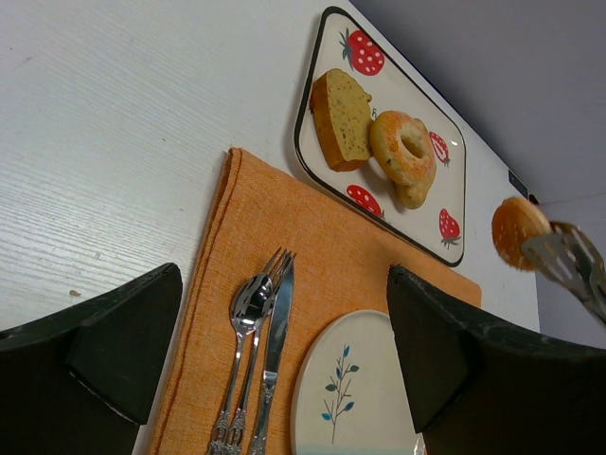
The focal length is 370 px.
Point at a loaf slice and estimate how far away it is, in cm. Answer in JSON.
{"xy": [341, 118], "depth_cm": 42.7}
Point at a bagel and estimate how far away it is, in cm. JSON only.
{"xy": [405, 152], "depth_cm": 44.0}
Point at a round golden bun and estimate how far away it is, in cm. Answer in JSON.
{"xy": [517, 230], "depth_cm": 32.7}
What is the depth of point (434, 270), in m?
0.51
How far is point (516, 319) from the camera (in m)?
0.70
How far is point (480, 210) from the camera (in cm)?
69.1
